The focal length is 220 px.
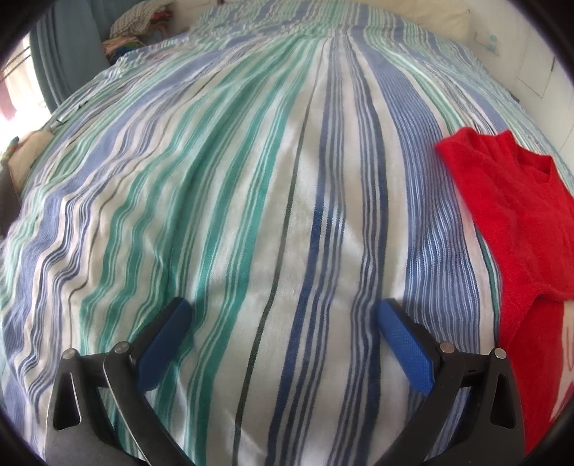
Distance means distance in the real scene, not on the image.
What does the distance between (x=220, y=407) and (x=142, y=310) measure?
0.06 metres

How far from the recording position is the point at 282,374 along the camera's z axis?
7.4 centimetres

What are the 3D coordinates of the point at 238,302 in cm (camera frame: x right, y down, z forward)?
(-2.0, 2.7, 8.8)

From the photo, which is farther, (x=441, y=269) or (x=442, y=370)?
(x=441, y=269)

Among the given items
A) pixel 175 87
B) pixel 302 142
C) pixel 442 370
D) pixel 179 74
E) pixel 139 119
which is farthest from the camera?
pixel 179 74

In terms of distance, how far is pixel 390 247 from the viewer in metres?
0.10

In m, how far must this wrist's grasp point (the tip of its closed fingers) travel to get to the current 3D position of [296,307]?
0.04

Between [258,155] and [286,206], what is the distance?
44 mm

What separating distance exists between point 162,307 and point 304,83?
0.761 ft

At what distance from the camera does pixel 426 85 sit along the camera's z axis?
0.720 ft

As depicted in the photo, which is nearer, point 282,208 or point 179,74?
point 282,208

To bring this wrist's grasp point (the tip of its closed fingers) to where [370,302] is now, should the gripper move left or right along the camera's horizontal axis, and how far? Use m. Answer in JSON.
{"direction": "right", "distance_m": 0.037}

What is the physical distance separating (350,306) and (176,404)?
0.09 metres

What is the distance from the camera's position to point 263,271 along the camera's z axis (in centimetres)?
9.5

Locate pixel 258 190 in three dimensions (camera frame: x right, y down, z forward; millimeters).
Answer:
(-15, -25, 117)

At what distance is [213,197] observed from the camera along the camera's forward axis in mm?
115

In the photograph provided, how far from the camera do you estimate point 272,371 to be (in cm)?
7.4

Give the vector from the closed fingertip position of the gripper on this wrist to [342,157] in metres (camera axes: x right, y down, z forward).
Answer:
(0.037, -0.085, 0.001)

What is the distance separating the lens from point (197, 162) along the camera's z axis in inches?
5.09

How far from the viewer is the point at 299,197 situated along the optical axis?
0.12 meters

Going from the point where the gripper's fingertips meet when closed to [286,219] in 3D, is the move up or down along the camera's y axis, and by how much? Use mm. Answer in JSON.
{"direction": "up", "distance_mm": 44}

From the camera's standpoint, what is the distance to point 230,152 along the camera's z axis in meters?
0.13

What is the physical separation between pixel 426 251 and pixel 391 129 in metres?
0.11

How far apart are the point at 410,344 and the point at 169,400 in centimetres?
9.8

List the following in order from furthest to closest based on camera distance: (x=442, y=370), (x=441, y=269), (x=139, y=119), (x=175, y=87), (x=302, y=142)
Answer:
(x=175, y=87) > (x=139, y=119) > (x=302, y=142) > (x=441, y=269) > (x=442, y=370)

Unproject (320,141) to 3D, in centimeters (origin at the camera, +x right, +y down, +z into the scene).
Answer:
(2.4, -6.5, 13.9)

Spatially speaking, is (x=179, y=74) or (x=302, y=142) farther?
(x=179, y=74)
